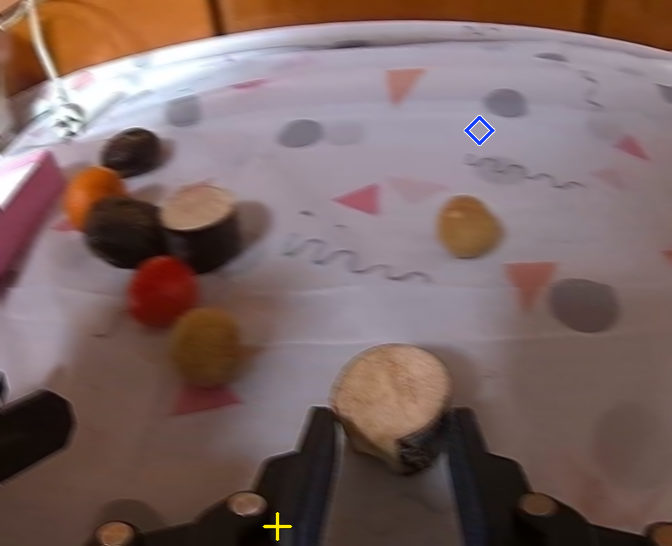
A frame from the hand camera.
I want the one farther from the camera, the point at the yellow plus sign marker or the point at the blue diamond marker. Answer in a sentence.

Out of the point at the yellow plus sign marker and the point at the blue diamond marker, the one further from the camera is the point at the blue diamond marker.

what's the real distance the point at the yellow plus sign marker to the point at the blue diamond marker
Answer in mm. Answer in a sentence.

Between the point at the yellow plus sign marker and the point at the blue diamond marker, the distance is 258 mm.

